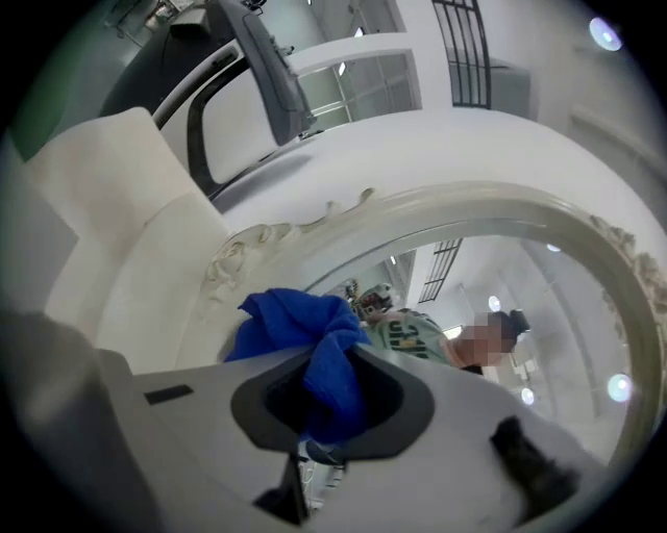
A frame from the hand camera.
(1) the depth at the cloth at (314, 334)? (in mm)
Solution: 102 mm
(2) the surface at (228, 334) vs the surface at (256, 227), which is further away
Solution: the surface at (256, 227)
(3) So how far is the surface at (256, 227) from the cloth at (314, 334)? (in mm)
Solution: 246 mm
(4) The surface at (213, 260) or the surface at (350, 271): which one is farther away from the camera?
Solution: the surface at (213, 260)
